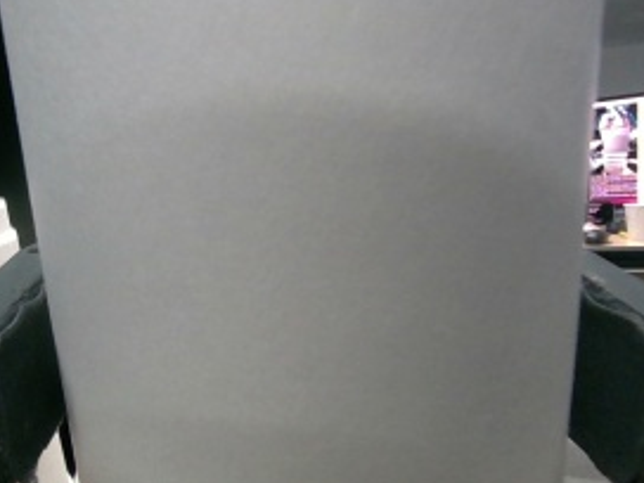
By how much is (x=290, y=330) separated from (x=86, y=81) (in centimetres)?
3.0

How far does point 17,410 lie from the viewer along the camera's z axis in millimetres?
63

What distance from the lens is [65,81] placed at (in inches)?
1.84

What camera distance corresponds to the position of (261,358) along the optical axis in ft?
0.165

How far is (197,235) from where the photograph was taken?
4.7 centimetres

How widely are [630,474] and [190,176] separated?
6.8 cm

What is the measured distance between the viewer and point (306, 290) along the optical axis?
4.8 cm

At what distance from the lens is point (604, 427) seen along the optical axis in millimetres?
75

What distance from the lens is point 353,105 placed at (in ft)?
0.145

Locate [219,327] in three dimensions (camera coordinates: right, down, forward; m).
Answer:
(-0.010, 0.008, 0.050)

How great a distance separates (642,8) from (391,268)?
504.2 centimetres

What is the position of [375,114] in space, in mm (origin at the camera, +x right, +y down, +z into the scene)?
(4, -11, 45)

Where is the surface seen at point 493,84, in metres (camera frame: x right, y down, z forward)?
(0.015, -0.014, 0.047)

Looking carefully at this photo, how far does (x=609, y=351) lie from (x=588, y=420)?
0.037 ft

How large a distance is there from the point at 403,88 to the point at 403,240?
0.013m

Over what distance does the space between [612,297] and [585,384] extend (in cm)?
1.3

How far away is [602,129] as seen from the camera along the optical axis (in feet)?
5.836

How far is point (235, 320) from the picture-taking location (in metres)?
0.049
